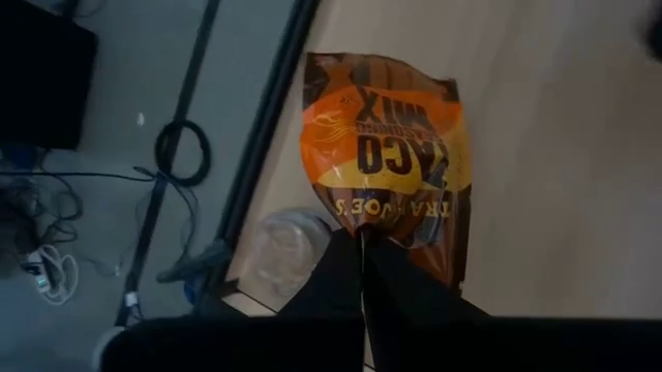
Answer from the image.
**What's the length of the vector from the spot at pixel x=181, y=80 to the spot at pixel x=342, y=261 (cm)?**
About 161.0 cm.

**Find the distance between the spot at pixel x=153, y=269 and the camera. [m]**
About 1.471 m.

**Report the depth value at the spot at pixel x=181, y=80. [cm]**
About 145.9 cm.

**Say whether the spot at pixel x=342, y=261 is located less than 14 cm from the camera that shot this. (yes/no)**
Yes.

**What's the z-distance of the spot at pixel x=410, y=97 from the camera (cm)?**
About 12.4 cm.

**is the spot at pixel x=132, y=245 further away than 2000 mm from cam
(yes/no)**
No.

